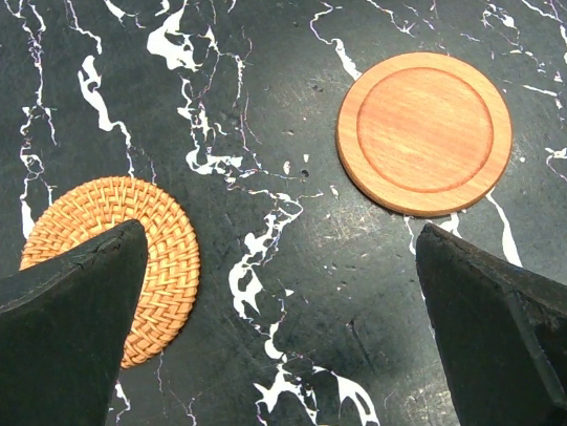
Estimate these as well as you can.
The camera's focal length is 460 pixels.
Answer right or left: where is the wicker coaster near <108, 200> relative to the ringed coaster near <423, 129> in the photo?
left

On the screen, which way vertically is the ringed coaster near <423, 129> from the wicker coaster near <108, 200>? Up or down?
up

